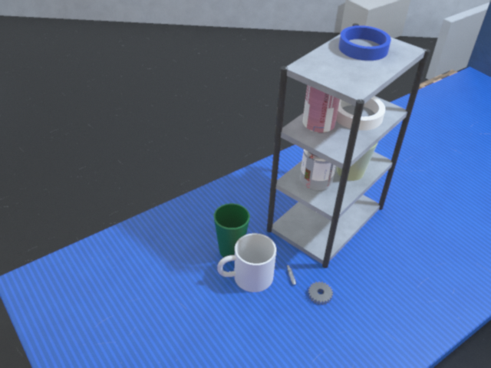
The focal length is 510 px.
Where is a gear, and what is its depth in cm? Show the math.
Position in the image: (318, 297)
Edge pixels: (309, 290), (332, 296)
Span in the image = sqrt((332 - 309)**2 + (296 - 290)**2) = 24 px
Actual span ~ 4.9 cm
Distance from the camera = focal length * actual span / span in the image = 510 * 4.9 / 24 = 104.1 cm
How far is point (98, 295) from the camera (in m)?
1.020
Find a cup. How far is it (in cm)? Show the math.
Position in the image: (231, 220)
Edge pixels: (216, 231), (247, 226)
Span in the image = sqrt((247 - 216)**2 + (231 - 226)**2) = 31 px
Actual span ~ 6.3 cm
Distance from the camera = focal length * actual span / span in the image = 510 * 6.3 / 31 = 103.6 cm
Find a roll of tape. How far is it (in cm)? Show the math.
Position in the image: (364, 35)
Edge pixels: (340, 39), (389, 47)
Span in the image = sqrt((389 - 340)**2 + (47 - 39)**2) = 50 px
Actual span ~ 8.8 cm
Distance from the camera = focal length * actual span / span in the image = 510 * 8.8 / 50 = 89.8 cm
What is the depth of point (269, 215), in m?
1.124
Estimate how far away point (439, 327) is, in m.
0.990
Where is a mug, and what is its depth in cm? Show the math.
Position in the image: (252, 254)
Edge pixels: (238, 284), (268, 236)
Span in the image = sqrt((268 - 238)**2 + (284 - 236)**2) = 57 px
Actual span ~ 11.3 cm
Distance from the camera = focal length * actual span / span in the image = 510 * 11.3 / 57 = 101.1 cm
